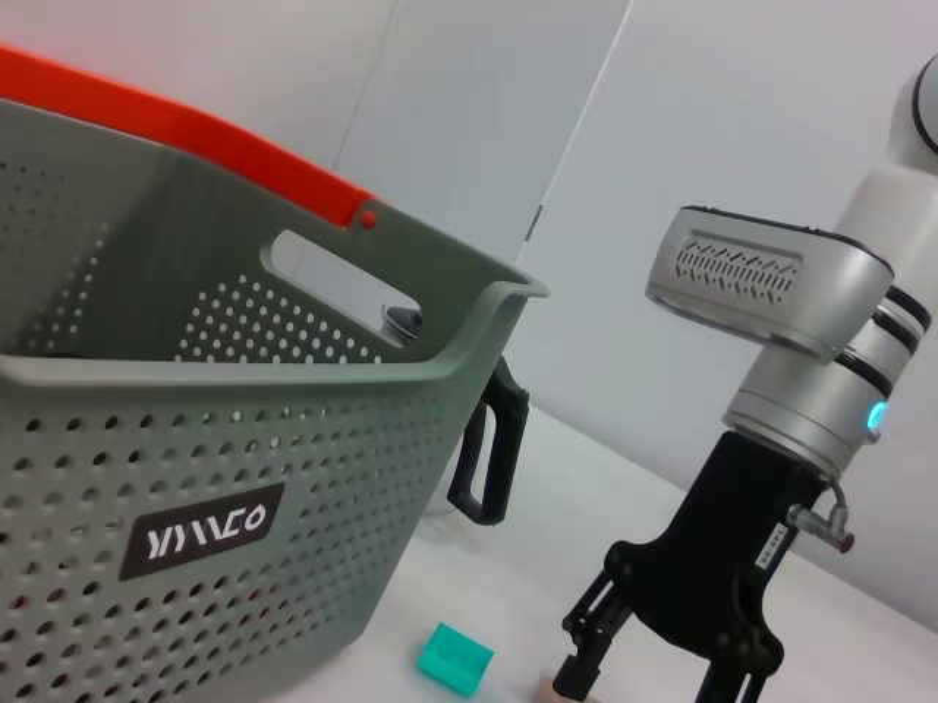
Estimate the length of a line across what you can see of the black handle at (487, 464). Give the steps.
True span ≈ 9.7 cm
Edges: (472, 520), (511, 376)
Span in pixels = √((511 - 472)² + (520 - 376)²) = 149 px
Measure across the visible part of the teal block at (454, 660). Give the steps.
True span ≈ 3.0 cm
Edges: (427, 644), (482, 676)
Span in pixels = √((482 - 427)² + (676 - 644)²) = 64 px
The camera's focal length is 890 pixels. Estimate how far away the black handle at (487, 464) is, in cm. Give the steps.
Distance from the camera = focal length · true span / span in pixels = 890 · 9.7 / 149 = 57.9 cm
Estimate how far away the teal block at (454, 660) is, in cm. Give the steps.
Distance from the camera = focal length · true span / span in pixels = 890 · 3.0 / 64 = 41.7 cm
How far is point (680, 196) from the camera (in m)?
0.92
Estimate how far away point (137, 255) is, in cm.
49.7
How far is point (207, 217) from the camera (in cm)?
49.9
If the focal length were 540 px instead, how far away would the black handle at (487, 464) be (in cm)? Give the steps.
Distance from the camera = focal length · true span / span in pixels = 540 · 9.7 / 149 = 35.2 cm
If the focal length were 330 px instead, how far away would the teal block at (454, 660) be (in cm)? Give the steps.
Distance from the camera = focal length · true span / span in pixels = 330 · 3.0 / 64 = 15.5 cm
